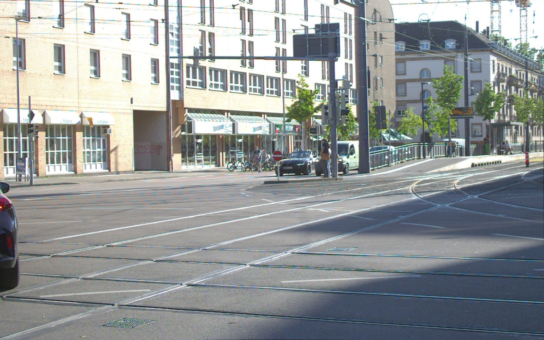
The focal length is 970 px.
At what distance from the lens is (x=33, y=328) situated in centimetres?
762

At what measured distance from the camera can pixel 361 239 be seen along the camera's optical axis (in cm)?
1437

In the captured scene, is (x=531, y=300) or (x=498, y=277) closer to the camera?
(x=531, y=300)

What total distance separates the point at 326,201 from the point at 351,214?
3.82 metres

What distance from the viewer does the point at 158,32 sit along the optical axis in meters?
67.9

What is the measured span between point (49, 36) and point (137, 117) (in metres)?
10.8

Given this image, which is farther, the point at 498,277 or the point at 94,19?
the point at 94,19

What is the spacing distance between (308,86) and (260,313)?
71.6m

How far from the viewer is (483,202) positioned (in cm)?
2218

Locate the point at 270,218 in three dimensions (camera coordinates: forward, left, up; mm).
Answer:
(18105, -7, -957)

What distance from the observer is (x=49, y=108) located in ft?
182

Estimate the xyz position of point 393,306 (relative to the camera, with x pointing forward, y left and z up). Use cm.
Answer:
(858, -109, -123)

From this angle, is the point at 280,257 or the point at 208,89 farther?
the point at 208,89

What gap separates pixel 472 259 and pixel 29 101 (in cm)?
4545

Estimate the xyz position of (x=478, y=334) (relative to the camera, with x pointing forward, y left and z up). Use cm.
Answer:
(735, -158, -126)

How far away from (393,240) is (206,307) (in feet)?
20.0

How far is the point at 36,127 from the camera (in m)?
55.4

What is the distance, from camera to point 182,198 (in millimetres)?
23903

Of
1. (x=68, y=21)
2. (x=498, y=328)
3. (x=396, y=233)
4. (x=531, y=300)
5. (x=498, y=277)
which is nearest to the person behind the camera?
(x=498, y=328)

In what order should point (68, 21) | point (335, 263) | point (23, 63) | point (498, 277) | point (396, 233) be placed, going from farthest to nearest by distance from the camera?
1. point (68, 21)
2. point (23, 63)
3. point (396, 233)
4. point (335, 263)
5. point (498, 277)

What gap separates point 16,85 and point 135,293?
46.3 m

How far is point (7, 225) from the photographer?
32.0ft

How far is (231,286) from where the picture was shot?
9794 millimetres
